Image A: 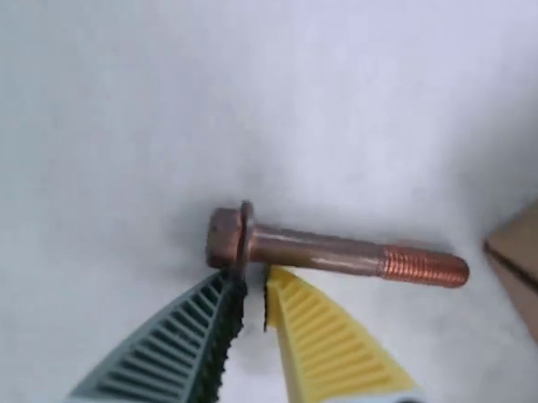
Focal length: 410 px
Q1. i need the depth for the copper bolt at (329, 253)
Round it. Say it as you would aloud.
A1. Thirteen centimetres.

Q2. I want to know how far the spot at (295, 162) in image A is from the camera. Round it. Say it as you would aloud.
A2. Thirteen centimetres.

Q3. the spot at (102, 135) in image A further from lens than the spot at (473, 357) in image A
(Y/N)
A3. N.

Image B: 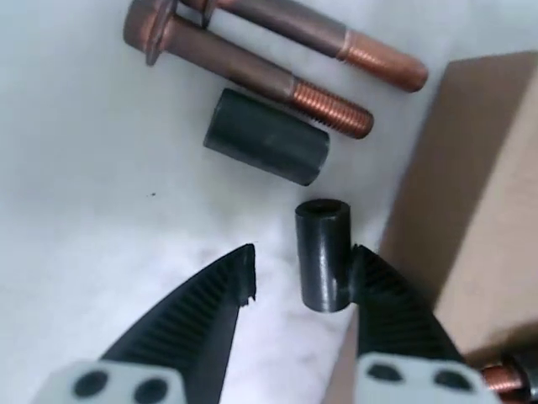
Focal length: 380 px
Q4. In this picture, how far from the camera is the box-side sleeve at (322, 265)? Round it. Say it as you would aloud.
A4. Fourteen centimetres.

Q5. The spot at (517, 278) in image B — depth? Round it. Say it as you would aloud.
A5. Sixteen centimetres.

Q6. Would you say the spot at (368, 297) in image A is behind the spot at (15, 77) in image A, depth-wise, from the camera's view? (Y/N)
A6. Y.

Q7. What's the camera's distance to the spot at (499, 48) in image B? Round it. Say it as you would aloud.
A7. Fourteen centimetres.

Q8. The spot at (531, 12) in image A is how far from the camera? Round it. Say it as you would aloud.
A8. Thirteen centimetres.

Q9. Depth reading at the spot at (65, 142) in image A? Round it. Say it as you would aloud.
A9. Thirteen centimetres.

